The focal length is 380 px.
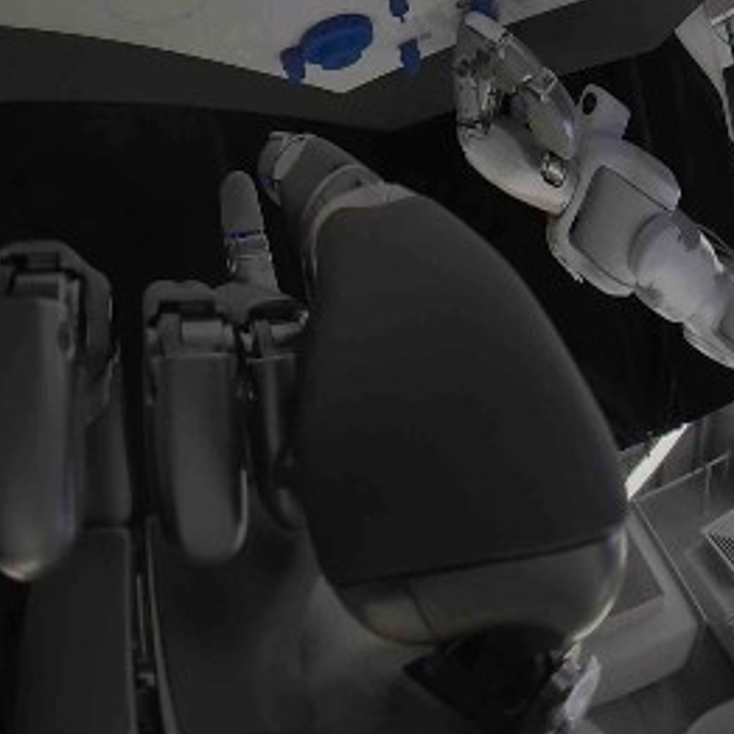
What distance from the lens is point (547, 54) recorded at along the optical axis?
43.6 centimetres

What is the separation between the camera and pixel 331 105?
1.549 feet

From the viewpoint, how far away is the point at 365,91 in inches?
17.68

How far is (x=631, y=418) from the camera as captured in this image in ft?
4.015

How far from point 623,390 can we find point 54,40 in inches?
60.58

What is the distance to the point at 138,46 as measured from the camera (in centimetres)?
18.2

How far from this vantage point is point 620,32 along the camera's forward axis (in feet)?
1.234

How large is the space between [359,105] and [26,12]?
486 mm

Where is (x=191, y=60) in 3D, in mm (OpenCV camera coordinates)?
(-137, -185, 226)

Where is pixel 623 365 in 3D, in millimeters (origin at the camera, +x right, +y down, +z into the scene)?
(886, 42, 1159)

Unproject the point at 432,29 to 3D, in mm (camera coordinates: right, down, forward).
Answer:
(67, -246, 284)

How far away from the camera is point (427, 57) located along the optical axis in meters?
0.379

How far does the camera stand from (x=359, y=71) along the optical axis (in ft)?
1.161

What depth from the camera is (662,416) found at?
3.967 feet
